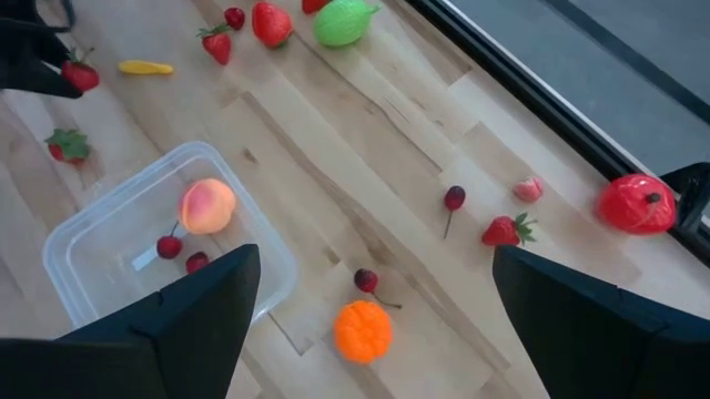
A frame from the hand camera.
Sweeping the orange ball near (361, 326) farther from the strawberry near (508, 232): fingers go on which side of the orange ball, right or left, in the camera view?
right
After mirroring the image horizontally, which of the two has the smaller x coordinate, the orange ball or the strawberry near (508, 232)?
the strawberry
